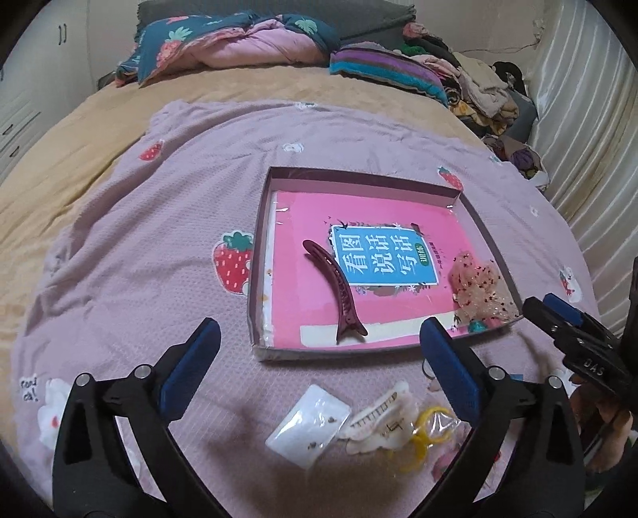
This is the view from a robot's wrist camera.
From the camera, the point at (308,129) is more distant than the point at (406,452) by 284mm.
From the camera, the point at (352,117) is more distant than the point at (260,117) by 71mm.
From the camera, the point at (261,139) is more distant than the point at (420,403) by 198mm.
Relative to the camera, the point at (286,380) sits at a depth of 181mm.
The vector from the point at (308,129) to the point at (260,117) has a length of 106mm.
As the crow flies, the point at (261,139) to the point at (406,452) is 464mm.
